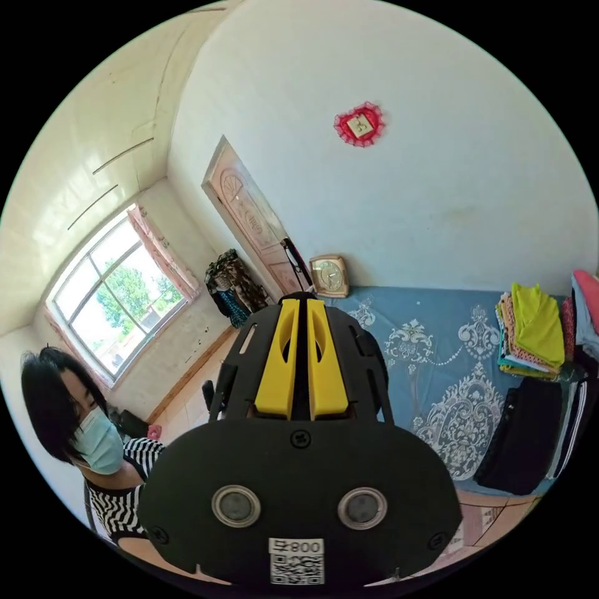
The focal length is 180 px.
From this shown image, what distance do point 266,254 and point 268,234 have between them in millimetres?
362

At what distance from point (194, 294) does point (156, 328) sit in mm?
967

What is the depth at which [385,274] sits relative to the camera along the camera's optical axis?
3.659 ft

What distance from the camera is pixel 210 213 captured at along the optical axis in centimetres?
211.2

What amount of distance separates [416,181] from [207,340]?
11.558 feet

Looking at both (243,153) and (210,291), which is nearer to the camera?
(243,153)

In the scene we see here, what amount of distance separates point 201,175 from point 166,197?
52.55 inches

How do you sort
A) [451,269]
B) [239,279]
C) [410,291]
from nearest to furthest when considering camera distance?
[451,269] < [410,291] < [239,279]

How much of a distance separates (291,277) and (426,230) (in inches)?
61.15

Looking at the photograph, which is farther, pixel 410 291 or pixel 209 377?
pixel 209 377

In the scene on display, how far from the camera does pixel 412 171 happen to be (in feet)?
1.920

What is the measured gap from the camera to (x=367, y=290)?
1.255m

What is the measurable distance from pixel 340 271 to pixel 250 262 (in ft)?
4.879

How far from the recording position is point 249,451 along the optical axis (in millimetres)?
41

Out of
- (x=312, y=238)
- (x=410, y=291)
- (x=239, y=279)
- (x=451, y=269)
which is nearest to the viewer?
(x=451, y=269)

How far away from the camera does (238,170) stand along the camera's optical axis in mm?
1360

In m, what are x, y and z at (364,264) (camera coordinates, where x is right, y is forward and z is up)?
(0.472, 1.185, 0.287)

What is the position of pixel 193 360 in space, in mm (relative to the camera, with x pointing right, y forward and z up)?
(-1961, 2841, -1041)

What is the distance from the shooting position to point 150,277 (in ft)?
7.771

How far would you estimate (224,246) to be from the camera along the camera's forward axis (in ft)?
8.374

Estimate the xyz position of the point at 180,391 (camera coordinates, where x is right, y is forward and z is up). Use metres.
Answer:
(-2.258, 2.661, -1.661)

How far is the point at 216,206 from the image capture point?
76.22 inches

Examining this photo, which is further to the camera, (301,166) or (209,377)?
(209,377)
